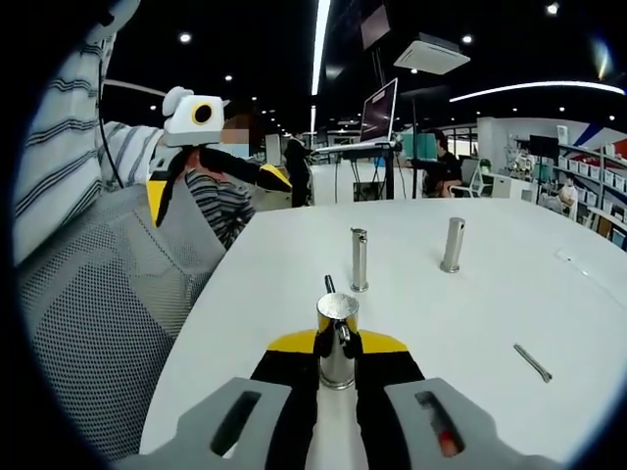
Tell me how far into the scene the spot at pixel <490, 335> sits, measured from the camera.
About 12.1 cm.
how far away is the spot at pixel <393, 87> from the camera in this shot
About 54.1 cm.
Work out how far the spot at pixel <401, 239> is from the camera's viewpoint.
About 32.3 cm.
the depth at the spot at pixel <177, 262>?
About 23.1 cm.
